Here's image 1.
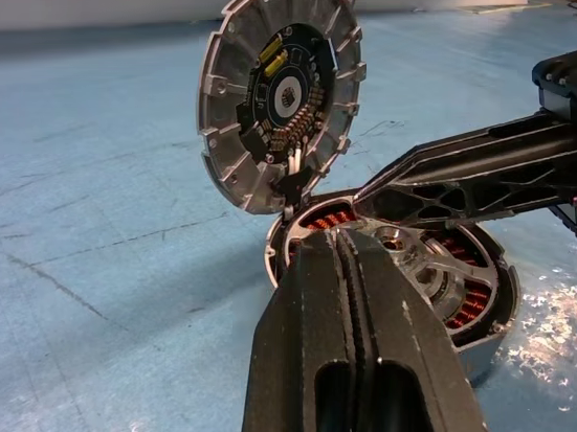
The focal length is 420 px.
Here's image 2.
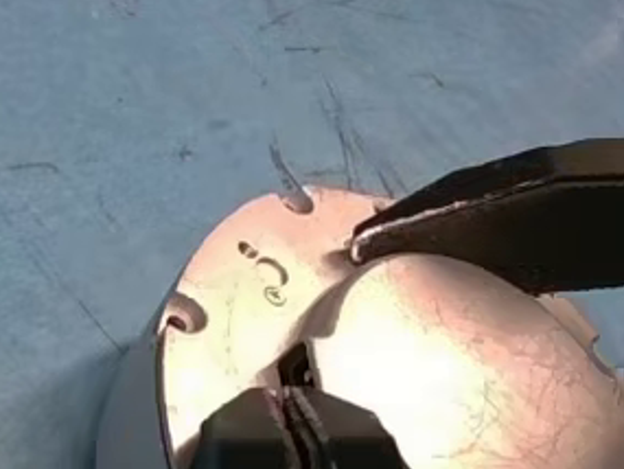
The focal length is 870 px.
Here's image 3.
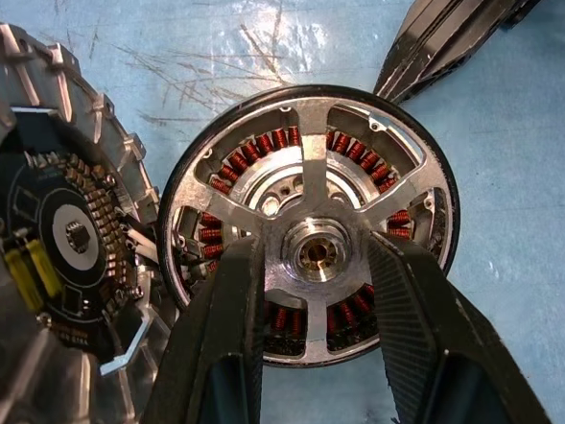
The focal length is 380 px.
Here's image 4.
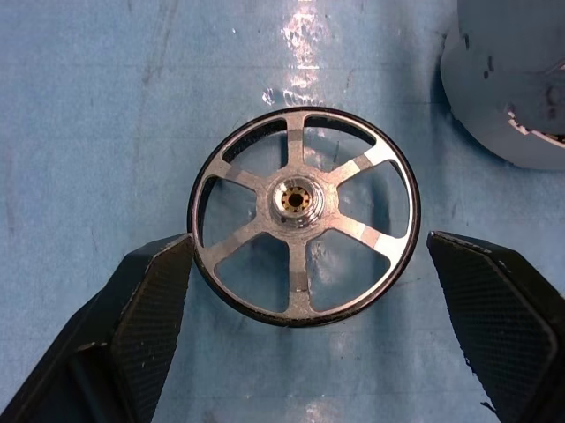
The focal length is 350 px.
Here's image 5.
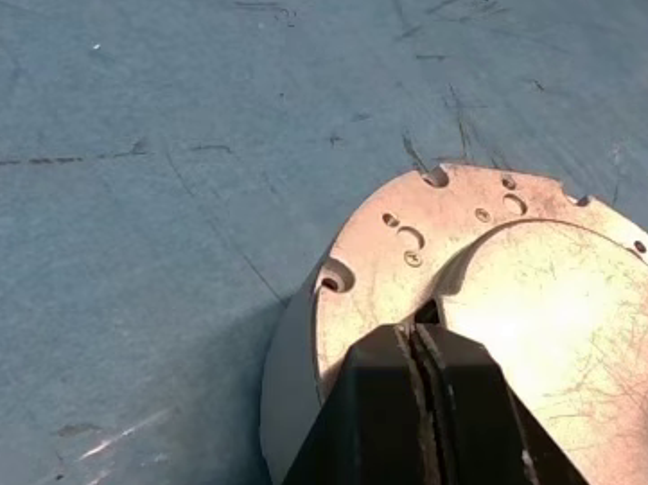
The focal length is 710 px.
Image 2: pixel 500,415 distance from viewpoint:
5 in
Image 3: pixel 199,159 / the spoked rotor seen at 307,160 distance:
1 in
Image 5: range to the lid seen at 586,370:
4 in
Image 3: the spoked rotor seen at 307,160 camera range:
4 in
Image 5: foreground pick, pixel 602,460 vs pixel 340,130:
Pixel 602,460
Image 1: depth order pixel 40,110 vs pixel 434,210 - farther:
Pixel 40,110
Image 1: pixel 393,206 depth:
6 in
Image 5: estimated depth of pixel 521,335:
4 in
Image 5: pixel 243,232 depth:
6 in
